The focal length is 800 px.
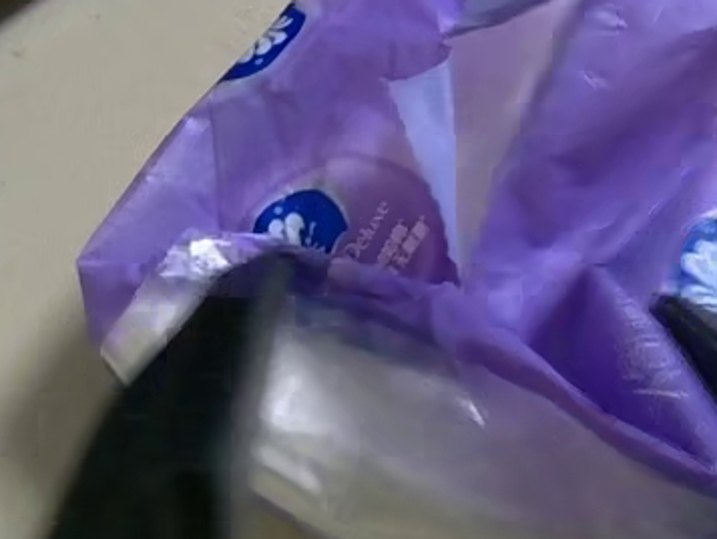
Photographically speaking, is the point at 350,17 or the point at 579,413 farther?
the point at 350,17

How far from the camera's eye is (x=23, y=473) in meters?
0.14

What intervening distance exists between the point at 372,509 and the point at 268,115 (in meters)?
0.06

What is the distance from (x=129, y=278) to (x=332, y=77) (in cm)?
4.3

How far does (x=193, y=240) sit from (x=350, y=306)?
1.03 inches

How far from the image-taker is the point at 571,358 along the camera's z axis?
3.83 inches

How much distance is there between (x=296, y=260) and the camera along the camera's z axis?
10.9cm

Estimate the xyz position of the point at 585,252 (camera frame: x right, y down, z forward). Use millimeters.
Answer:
(31, -2, 107)

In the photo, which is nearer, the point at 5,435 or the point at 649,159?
the point at 649,159

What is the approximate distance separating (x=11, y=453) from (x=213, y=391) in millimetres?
79

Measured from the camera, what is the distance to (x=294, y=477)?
102mm

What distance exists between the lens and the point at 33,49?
0.20 metres

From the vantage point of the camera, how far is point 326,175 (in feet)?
0.39

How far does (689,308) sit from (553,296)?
1.7cm

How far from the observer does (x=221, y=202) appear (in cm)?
12.3

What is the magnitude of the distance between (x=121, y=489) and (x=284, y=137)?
0.07 m

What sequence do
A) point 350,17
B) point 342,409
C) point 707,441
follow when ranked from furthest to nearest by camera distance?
point 350,17 > point 342,409 > point 707,441

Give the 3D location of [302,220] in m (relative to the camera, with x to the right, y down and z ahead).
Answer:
(-0.008, -0.007, 0.118)

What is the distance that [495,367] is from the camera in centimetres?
9.3

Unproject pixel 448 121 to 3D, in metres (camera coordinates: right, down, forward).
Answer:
(0.013, -0.022, 0.115)

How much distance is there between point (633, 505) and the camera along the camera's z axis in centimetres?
8.3

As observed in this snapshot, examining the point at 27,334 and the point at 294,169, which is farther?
the point at 27,334

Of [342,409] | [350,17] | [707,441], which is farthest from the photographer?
[350,17]
